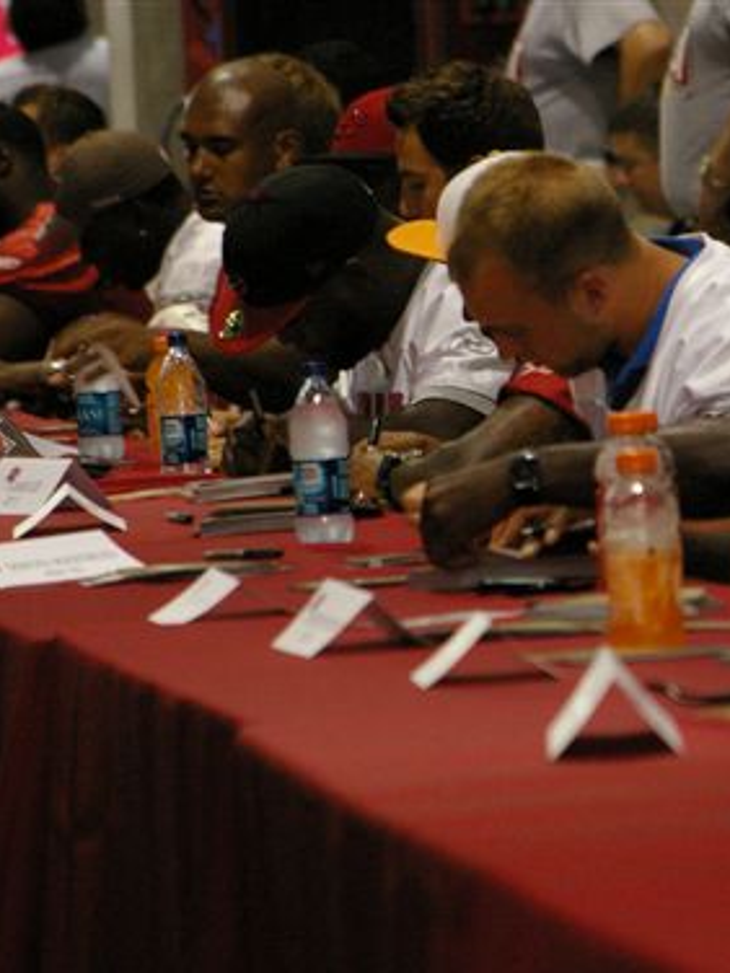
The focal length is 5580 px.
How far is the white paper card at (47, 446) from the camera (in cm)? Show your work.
Endpoints: (27, 441), (76, 455)
Physical size ≈ 8.6 cm
Size in the image = √((76 − 27)² + (455 − 441)²) = 51 px
Depth = focal length × physical size / size in the image = 5580 × 8.6 / 51 = 940.9 cm
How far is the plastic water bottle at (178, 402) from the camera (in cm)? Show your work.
Endpoints: (174, 332), (181, 474)
Physical size ≈ 23.1 cm
Size in the image = √((181 − 174)² + (474 − 332)²) = 142 px
Depth = focal length × physical size / size in the image = 5580 × 23.1 / 142 = 907.7 cm
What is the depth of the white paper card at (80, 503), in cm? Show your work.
Endpoints: (11, 531), (128, 523)
Physical size ≈ 16.0 cm
Size in the image = √((128 − 11)² + (531 − 523)²) = 117 px
Depth = focal length × physical size / size in the image = 5580 × 16.0 / 117 = 763.1 cm
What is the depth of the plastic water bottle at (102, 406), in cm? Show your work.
Endpoints: (98, 360), (101, 465)
Physical size ≈ 17.3 cm
Size in the image = √((101 − 98)² + (465 − 360)²) = 105 px
Depth = focal length × physical size / size in the image = 5580 × 17.3 / 105 = 919.4 cm
